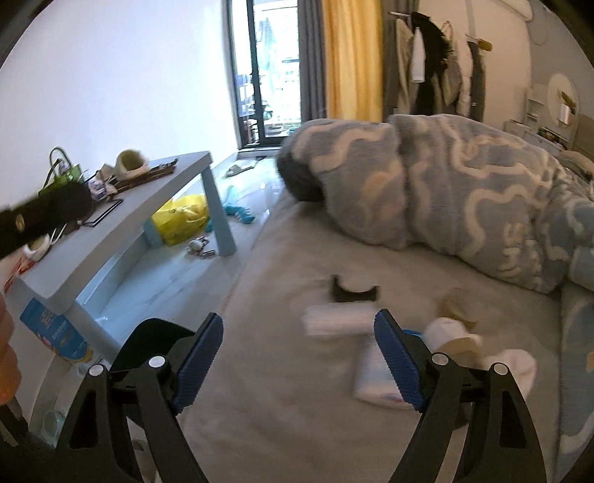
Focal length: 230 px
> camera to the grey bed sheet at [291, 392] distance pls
15.8 cm
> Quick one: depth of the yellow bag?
108.6 cm
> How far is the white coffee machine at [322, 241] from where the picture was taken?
I can't find the white coffee machine in this picture.
